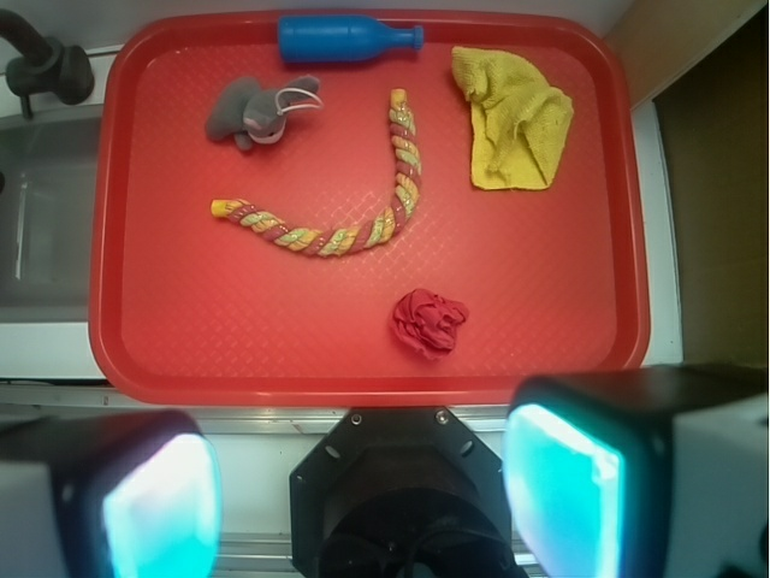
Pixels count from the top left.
Input: Which is physically smaller: the yellow cloth located at [517, 121], or the red tray located at [242, 331]?
Output: The yellow cloth
Input: Taking the red tray located at [242, 331] as the fixed target, in which direction, right or left, must the gray faucet travel within the frame?
Output: Right
Input: With the blue bottle as the goal, is the required motion of the yellow cloth located at [517, 121] to the left or to the right in the image?
Output: Left
Input: Down or up: in the picture, where is the gray faucet compared with the red tray located at [242, 331]?
Output: Up
Input: Looking at the gripper camera image, is the crumpled red cloth located at [427, 323] narrower than 0.11 m? Answer yes or no.
Output: Yes
